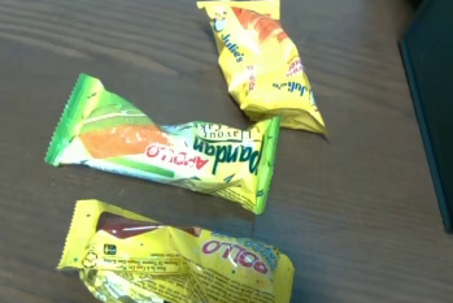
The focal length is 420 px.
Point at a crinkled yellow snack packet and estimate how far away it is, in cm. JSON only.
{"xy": [269, 86], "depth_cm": 25.5}
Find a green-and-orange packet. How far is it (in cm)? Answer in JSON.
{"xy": [208, 158], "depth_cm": 22.3}
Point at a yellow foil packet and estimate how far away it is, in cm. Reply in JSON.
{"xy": [199, 281], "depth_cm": 18.4}
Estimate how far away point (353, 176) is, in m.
0.257
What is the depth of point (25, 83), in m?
0.270
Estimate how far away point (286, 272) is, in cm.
19.6
